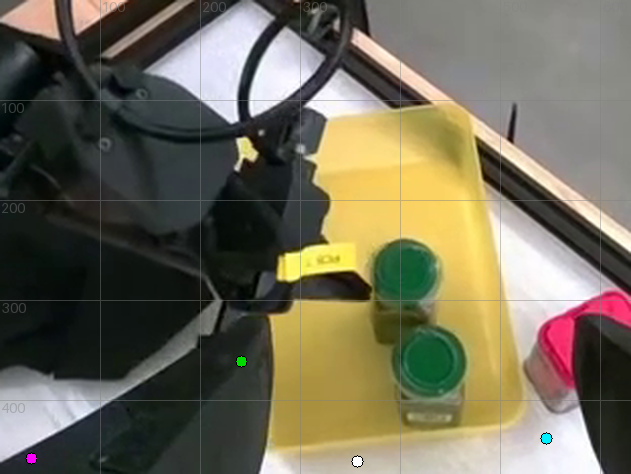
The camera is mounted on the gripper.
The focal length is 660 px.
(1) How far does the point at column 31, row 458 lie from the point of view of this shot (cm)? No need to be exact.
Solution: 6
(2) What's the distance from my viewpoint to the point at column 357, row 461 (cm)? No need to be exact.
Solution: 47
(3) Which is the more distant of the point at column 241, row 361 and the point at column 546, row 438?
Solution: point at column 546, row 438
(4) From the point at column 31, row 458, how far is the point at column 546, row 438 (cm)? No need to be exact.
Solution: 45
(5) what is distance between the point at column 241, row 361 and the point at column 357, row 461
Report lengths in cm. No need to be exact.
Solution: 41
